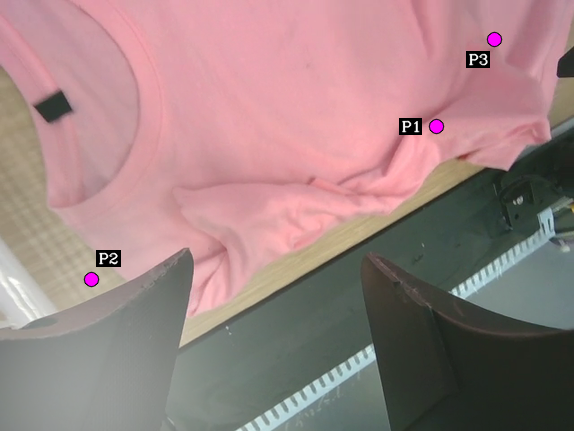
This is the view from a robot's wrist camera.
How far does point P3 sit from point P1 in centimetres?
12.3cm
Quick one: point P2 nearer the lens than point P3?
yes
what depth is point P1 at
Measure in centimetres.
33.2cm
